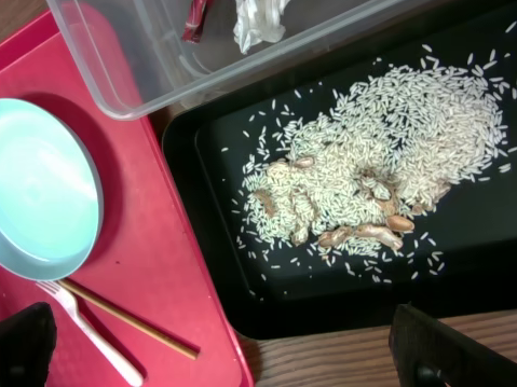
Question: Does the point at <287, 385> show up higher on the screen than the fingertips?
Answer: no

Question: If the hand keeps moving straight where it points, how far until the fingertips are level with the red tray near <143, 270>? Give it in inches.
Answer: 8.2 inches

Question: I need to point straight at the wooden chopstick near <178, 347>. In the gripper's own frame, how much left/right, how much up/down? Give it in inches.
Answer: left 1.8 inches, down 8.4 inches

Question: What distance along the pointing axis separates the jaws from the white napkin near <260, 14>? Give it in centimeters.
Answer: 18.2 centimeters

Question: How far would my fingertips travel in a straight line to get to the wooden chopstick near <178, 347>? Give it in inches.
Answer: 11.1 inches

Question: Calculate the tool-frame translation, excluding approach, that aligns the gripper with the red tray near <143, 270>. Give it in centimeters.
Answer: left 7.9 centimeters, down 14.0 centimeters

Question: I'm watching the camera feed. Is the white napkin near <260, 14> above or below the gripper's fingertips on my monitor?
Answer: above

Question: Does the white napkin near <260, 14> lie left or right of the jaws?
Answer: right

